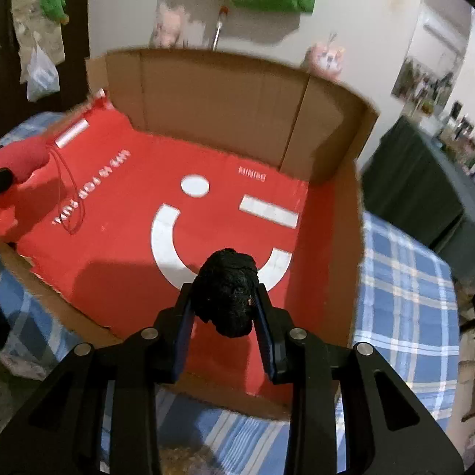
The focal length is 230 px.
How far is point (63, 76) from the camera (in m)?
0.871
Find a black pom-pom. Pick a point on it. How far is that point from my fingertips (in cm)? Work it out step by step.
Where the fingertips would meet: at (223, 295), depth ≈ 12.9 cm
Black pom-pom: at (224, 284), depth ≈ 10.2 cm
Forward = object depth − fingertip depth = 10.2 − 12.9 = -2.7 cm
Right of the fingertips ≈ 0.0 cm
Down from the fingertips ≈ -1.3 cm
Straight-line distance = √(forward² + right² + down²) = √((-2.7)² + 0.0² + (-1.3)²) = 3.0 cm
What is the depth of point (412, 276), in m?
0.212
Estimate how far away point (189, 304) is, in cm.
9.9
